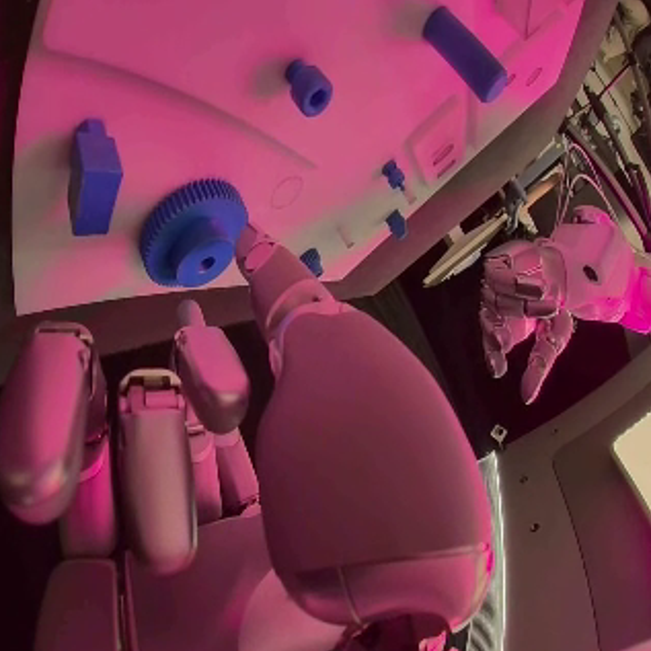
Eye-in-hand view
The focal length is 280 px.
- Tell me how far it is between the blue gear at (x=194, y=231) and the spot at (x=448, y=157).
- ~24.8 centimetres
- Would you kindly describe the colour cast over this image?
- A strong pink or magenta tint.
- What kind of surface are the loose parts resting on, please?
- A pale, smooth panel with shallow moulded outlines.
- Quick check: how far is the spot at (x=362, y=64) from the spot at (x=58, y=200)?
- ~13.0 centimetres
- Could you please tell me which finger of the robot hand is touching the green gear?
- The gear is blue, not green.
